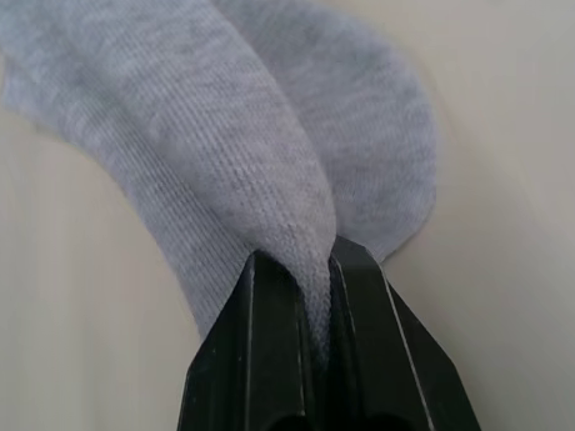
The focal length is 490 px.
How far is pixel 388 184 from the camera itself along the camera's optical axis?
0.10 metres

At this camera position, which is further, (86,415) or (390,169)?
(86,415)

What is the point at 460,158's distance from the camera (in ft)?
0.34

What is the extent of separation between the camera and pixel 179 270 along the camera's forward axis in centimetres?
10.4

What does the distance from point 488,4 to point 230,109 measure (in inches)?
2.65

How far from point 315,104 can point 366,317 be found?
5.7cm

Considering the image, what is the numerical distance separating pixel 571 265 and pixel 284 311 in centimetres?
6.5

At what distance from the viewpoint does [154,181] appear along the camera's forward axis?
0.351 feet

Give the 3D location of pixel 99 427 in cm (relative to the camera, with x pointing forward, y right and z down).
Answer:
(15.1, -5.8, 6.6)

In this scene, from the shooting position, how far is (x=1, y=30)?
0.15 metres

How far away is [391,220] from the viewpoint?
0.10 metres

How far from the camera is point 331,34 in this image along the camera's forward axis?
4.43 inches

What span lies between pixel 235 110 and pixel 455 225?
0.05 meters

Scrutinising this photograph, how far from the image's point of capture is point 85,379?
0.16 metres

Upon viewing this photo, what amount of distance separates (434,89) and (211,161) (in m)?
0.05

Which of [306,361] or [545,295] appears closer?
[306,361]

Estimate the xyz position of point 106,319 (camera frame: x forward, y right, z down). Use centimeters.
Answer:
(15.7, -5.8, 3.3)

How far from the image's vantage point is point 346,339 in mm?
65

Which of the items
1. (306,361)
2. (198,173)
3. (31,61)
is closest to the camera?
(306,361)

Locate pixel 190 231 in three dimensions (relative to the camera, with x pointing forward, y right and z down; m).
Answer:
(0.100, -0.020, 0.003)

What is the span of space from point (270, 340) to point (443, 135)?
0.06 meters

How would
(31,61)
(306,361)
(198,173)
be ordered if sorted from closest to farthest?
1. (306,361)
2. (198,173)
3. (31,61)
